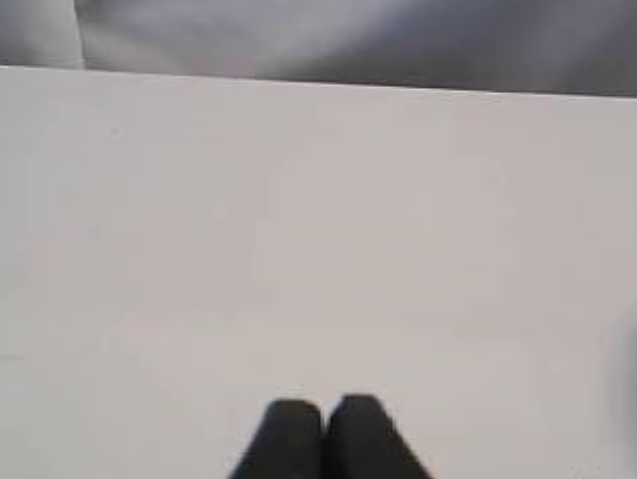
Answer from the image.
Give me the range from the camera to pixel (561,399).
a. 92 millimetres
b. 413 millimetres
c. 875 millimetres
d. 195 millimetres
b.
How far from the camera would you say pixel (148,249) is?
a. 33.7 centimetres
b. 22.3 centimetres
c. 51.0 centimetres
c.
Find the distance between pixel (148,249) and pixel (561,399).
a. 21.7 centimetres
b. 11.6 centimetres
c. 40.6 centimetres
a.
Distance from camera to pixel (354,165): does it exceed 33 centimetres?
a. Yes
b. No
a.
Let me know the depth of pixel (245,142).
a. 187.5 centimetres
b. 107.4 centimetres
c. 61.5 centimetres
c.
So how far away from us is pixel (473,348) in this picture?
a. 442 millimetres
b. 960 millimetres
a.
